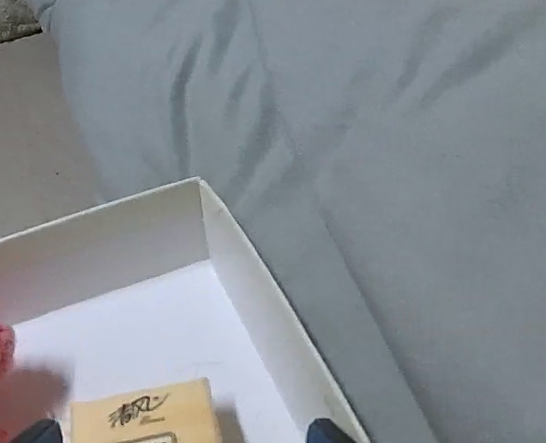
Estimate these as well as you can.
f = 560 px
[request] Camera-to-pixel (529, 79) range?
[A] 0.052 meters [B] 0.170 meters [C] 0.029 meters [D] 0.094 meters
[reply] B
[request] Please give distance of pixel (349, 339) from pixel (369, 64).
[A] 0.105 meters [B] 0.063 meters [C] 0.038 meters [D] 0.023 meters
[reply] A
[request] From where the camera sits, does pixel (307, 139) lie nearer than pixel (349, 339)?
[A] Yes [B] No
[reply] B
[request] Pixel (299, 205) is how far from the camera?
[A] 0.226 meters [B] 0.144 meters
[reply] A
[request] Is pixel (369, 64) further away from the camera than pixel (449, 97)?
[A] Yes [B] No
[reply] A
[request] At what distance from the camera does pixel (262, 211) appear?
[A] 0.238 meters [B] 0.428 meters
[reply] A
